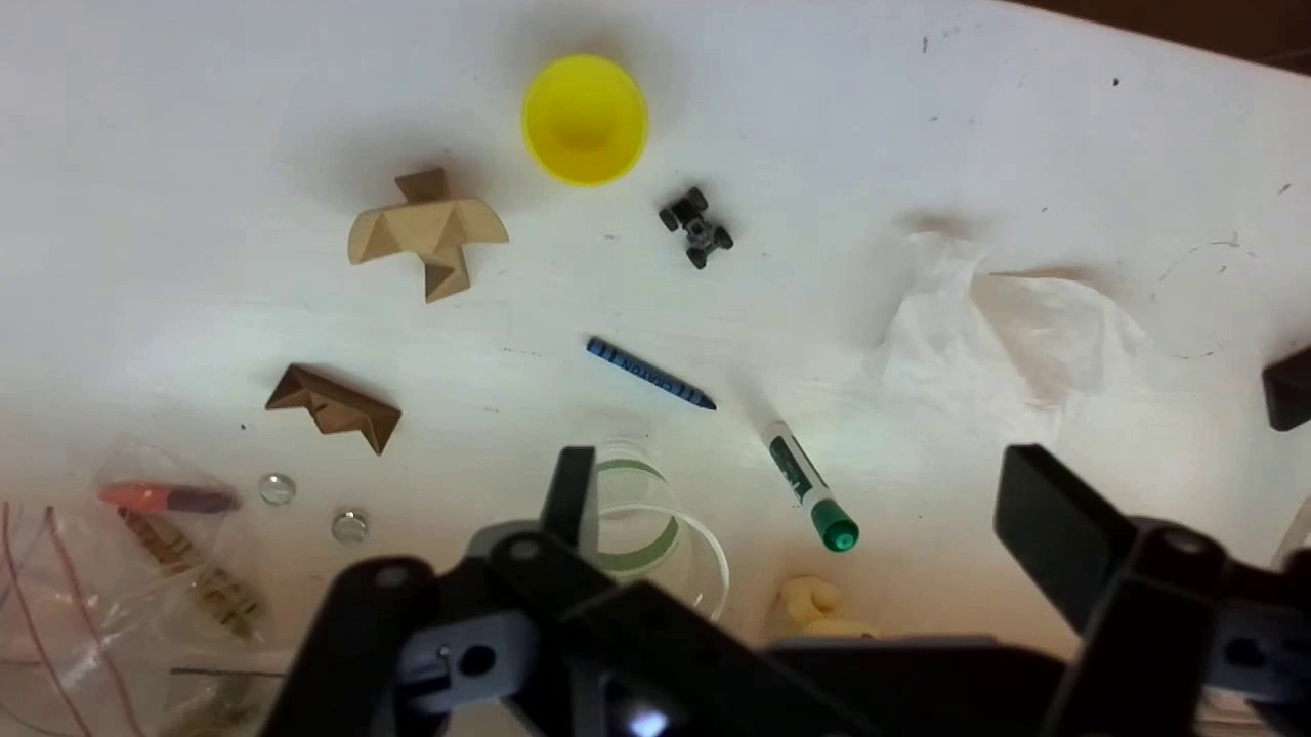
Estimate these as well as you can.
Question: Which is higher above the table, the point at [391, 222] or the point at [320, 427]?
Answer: the point at [391, 222]

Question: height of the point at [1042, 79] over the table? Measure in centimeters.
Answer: approximately 0 cm

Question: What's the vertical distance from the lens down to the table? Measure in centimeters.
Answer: approximately 40 cm

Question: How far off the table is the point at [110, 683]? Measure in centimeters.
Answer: approximately 10 cm

